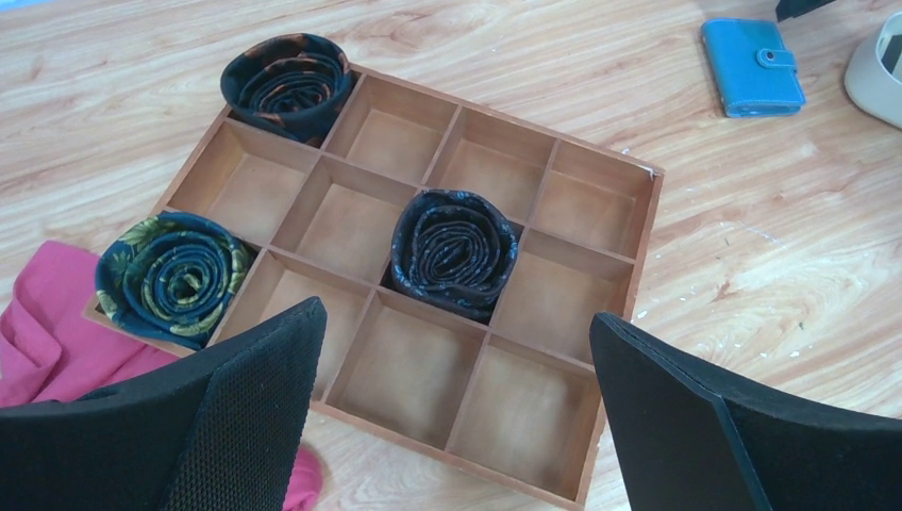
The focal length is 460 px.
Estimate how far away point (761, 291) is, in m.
0.38
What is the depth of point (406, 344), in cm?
34.8
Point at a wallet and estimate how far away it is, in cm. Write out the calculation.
Pixel: (750, 58)
Opposite edges: (715, 78), (791, 54)
Apparent size = √((791 - 715)² + (78 - 54)²) = 80 px
Real size ≈ 8.0 cm
Depth = focal length · real size / apparent size = 460 · 8.0 / 80 = 46.0 cm
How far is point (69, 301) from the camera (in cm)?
34.4
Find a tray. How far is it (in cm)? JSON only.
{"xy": [267, 183], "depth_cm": 38.8}
